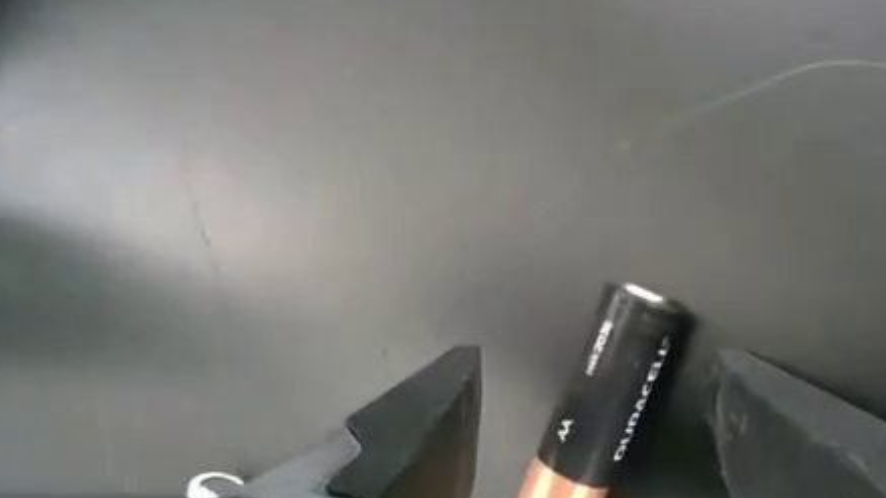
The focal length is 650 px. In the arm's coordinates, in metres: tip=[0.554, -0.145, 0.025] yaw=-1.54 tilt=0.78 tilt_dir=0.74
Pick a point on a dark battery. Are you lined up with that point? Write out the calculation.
Dark battery: at (609, 424)
Going straight down, the gripper lands at: (604, 378)
Offset right in the picture ≈ 0.000 m
Offset up in the picture ≈ -0.008 m
Picture right, in the arm's axes = (cos(yaw), sin(yaw)) = (cos(-1.54), sin(-1.54)) = (0.031, -1.000)
Picture up, in the arm's axes = (-sin(yaw), cos(yaw)) = (1.000, 0.031)
Move = offset right · picture right + offset up · picture up = 0.000 · (0.031, -1.000) + (-0.008) · (1.000, 0.031) = (-0.008, 0.000) m
Target = tip + move = (0.554, -0.145) + (-0.008, 0.000) = (0.546, -0.145) m
Distance to move = √((-0.008)² + 0.000²) = 0.008 m
Lined up (within 0.02 m)? 0.008 < 0.02, so yes
